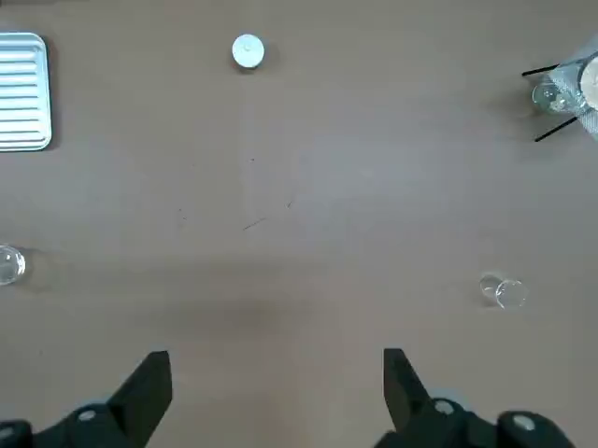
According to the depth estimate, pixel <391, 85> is 0.625 m from the camera.
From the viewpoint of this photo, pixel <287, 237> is 0.638 m away.
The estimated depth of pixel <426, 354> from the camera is 0.647 m.
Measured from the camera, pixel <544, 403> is 0.650 m away.
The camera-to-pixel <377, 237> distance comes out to 0.637 m.
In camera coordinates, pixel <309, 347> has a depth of 0.647 m.
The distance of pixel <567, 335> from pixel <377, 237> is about 0.388 m.
